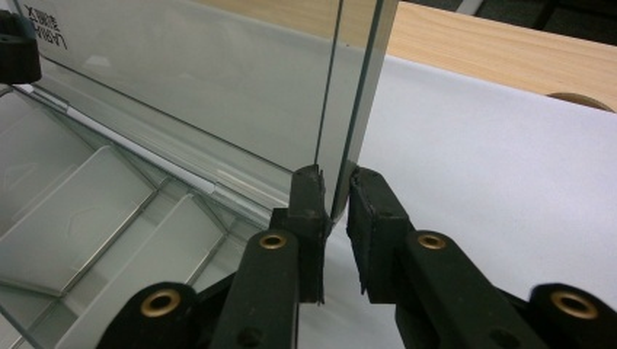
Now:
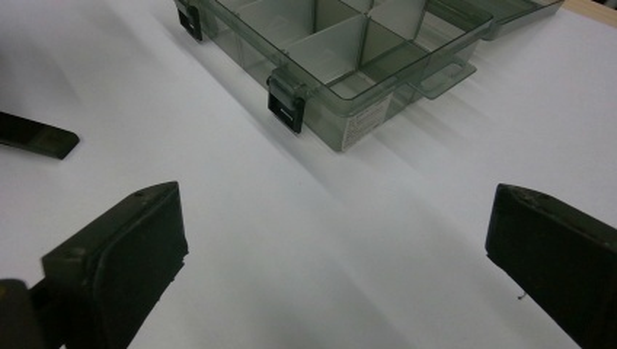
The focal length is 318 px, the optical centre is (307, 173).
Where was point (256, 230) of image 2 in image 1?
out of view
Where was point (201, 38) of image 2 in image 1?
out of view
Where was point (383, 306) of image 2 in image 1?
out of view
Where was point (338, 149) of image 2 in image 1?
out of view
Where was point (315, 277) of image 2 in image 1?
out of view
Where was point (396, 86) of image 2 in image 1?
out of view
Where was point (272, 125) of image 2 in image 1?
out of view
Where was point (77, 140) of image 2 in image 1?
out of view
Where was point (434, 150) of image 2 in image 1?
out of view
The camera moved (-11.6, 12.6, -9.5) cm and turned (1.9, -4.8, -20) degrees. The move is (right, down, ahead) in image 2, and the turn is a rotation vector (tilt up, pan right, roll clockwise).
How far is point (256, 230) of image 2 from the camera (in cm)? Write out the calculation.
Match in image 1: out of view, so can't triangulate
Estimated depth ~ 15.3 cm
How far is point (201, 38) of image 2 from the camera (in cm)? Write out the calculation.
Match in image 1: out of view, so can't triangulate
Estimated depth ~ 23.3 cm
